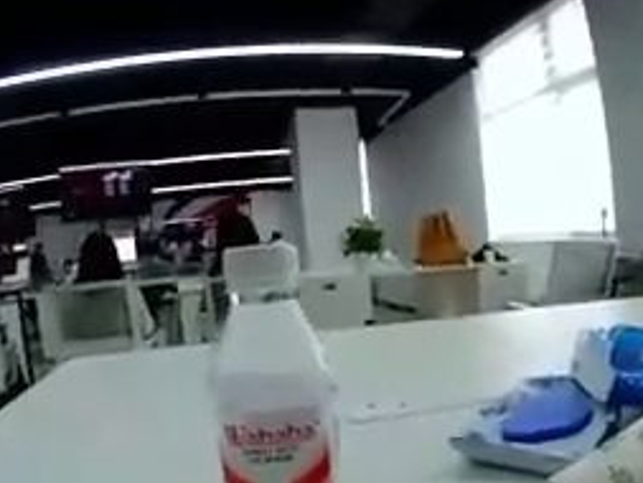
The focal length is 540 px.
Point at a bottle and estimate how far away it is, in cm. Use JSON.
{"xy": [270, 374], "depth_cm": 21.6}
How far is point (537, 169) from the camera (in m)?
3.966
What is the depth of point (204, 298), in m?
2.973
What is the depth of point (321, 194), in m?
5.551
